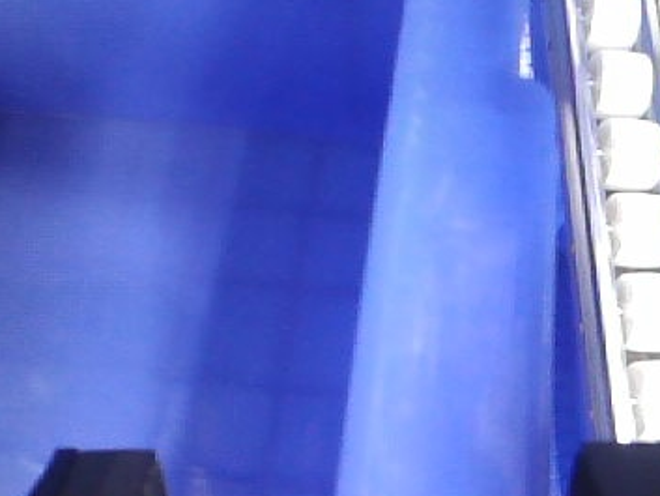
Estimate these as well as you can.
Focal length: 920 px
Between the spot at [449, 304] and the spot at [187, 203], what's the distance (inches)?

7.6 in

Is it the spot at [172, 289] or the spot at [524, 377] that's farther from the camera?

the spot at [172, 289]

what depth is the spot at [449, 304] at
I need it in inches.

5.5 in

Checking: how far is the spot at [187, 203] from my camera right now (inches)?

12.5 in

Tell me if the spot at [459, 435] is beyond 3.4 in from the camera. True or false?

true

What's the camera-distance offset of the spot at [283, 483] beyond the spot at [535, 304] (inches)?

5.5 in

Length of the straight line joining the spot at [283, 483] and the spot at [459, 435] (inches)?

6.3 in

